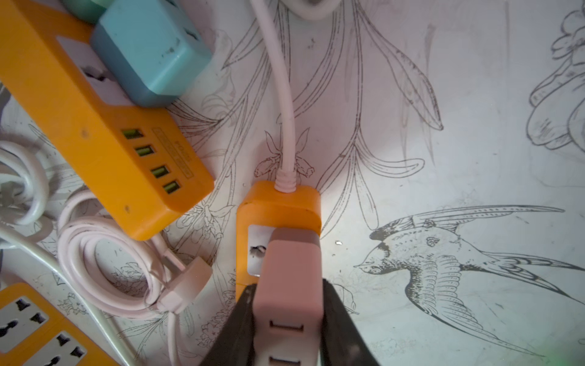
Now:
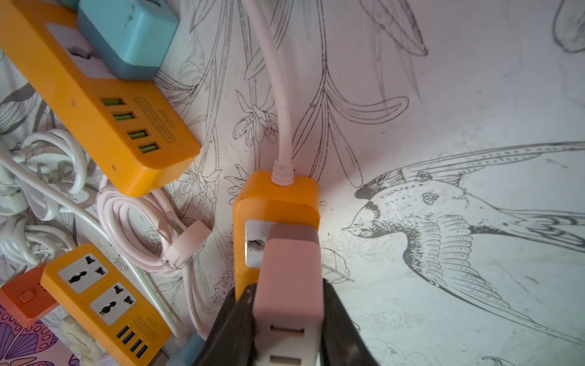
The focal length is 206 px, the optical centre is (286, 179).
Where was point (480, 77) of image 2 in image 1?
[477, 152]
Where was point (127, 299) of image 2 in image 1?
[75, 352]
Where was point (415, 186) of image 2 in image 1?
[421, 231]
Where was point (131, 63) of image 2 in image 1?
[156, 92]
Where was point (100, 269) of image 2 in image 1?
[37, 316]
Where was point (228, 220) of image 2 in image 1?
[231, 256]
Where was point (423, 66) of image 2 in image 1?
[438, 137]
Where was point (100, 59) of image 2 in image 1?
[115, 82]
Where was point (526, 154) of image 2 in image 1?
[503, 211]
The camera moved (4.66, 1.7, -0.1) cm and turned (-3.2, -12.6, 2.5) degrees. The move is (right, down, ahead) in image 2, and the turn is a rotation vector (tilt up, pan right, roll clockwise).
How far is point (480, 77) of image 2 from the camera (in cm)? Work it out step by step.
In image 1: (477, 152)
Lens distortion: small, but non-square pixels can throw off triangulation
Depth by eye ~ 9.2 cm
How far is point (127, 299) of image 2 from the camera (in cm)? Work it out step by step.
In image 1: (75, 352)
Lens distortion: small, but non-square pixels can throw off triangulation
Depth by eye ~ 26.7 cm
